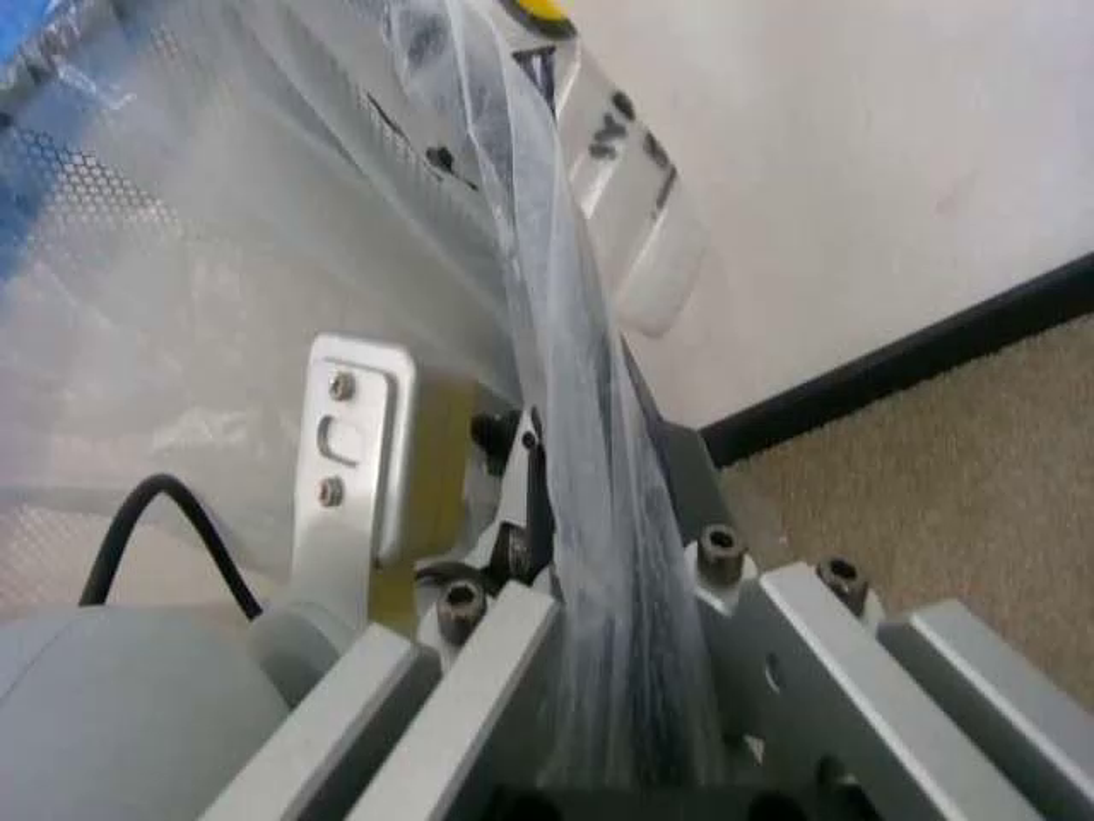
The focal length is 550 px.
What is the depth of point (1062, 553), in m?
0.44
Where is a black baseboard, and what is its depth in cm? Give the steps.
Pixel: (1053, 298)
Opposite edges: (896, 342), (915, 384)
Span in the image = √((915 - 896)² + (384 - 342)²) = 46 px
Actual span ≈ 4.5 cm
Distance from the camera = focal length × actual span / span in the image = 550 × 4.5 / 46 = 53.8 cm
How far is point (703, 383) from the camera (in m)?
0.54
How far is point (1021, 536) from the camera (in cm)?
45.3
